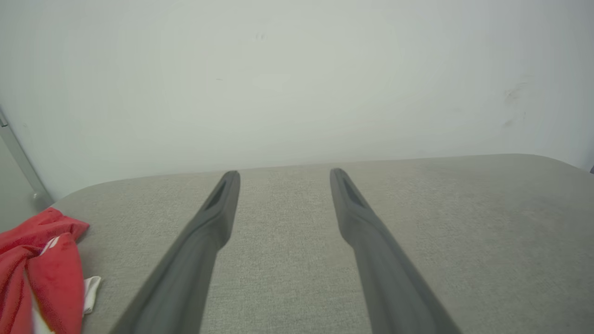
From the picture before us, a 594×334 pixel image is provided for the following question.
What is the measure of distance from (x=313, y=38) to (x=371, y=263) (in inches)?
22.05

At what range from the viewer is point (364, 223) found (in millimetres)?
73

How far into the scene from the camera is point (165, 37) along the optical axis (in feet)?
1.629

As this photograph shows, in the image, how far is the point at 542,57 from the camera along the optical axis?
0.591 meters

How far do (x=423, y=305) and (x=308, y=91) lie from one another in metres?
0.567

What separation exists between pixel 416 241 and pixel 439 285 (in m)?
0.056

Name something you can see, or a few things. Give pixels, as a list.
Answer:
- garment [37, 269]

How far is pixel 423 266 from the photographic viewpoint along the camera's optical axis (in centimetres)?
24.0

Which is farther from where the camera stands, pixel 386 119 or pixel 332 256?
pixel 386 119

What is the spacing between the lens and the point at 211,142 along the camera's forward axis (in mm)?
612

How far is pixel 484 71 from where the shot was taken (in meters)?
0.595

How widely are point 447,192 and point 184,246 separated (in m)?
0.407

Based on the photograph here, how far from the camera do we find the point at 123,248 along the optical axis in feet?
0.896

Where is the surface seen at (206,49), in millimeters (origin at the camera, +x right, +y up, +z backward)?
(-202, 254, -515)

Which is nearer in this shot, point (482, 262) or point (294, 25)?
point (482, 262)

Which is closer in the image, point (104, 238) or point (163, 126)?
point (104, 238)

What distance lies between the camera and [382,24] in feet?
1.730

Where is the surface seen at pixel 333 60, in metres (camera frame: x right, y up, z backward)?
(0.095, 0.244, -0.550)
